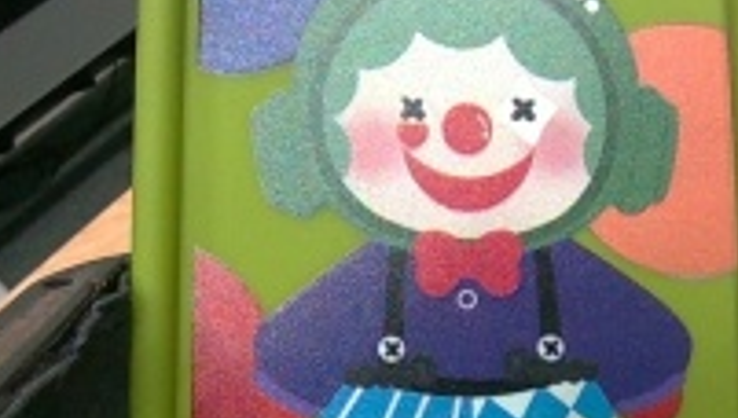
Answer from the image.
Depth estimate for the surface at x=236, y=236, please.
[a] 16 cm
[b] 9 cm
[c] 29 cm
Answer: [b] 9 cm
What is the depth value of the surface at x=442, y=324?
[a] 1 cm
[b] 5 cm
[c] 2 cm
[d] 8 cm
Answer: [d] 8 cm
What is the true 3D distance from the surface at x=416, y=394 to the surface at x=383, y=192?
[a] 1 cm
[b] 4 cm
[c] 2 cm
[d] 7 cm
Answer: [c] 2 cm
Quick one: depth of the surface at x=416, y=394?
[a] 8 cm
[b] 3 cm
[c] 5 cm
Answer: [a] 8 cm
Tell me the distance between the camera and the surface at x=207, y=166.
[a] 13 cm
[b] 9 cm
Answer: [b] 9 cm
